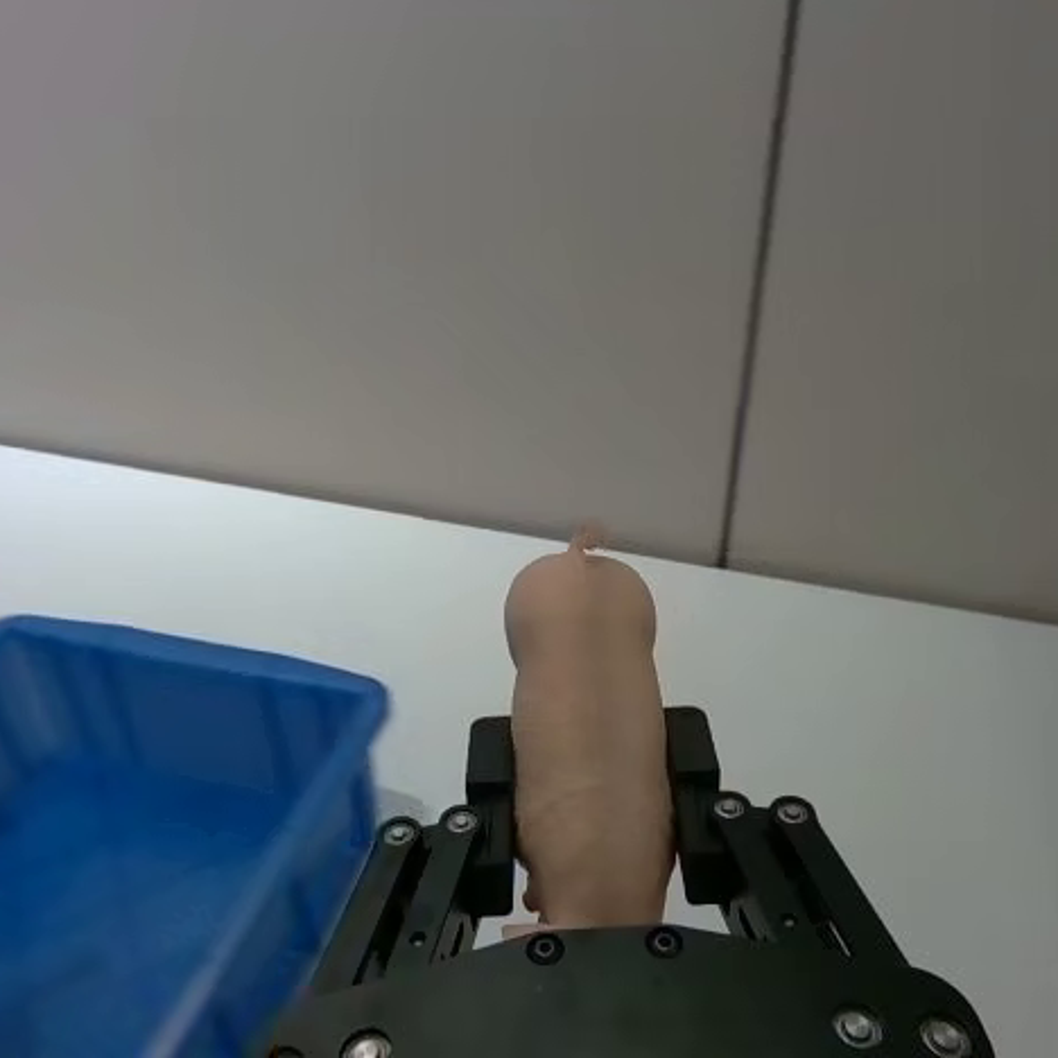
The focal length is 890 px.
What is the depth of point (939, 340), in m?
0.453
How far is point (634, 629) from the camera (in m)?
0.170
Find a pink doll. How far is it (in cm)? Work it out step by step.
Position in the image: (584, 722)
Edges: (514, 733), (663, 722)
Apparent size = √((663 - 514)² + (733 - 722)²) = 149 px
Actual size ≈ 2.7 cm
Depth = focal length × actual size / apparent size = 890 × 2.7 / 149 = 16.1 cm
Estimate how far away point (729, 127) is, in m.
0.434
